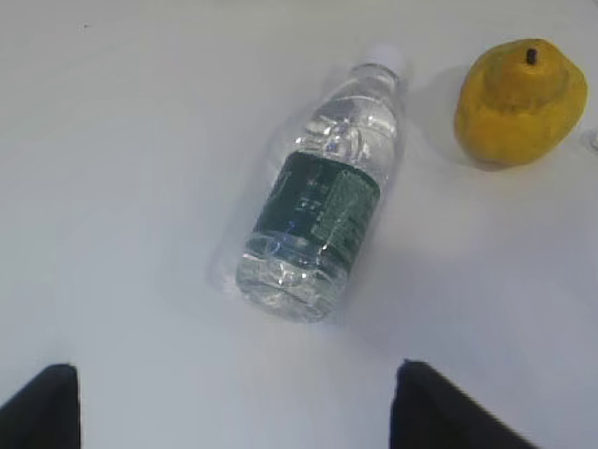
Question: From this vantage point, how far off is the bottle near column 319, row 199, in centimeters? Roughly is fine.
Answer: 34 centimeters

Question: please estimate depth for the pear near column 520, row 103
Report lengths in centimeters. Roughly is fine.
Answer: 35 centimeters

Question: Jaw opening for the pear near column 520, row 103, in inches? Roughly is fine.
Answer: 3 inches

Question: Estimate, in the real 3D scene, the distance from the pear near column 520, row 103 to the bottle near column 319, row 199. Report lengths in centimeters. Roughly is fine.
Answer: 12 centimeters

